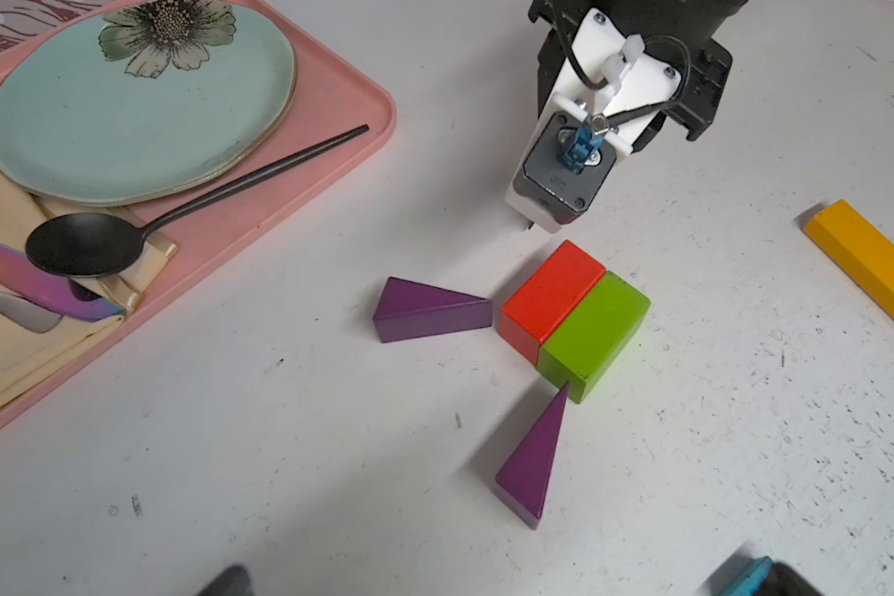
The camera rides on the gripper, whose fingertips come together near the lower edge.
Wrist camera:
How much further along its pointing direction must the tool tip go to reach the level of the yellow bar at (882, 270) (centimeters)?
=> Approx. 22.3 centimeters.
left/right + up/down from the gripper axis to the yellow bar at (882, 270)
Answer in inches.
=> Shift 9.1 inches to the right and 1.6 inches down.
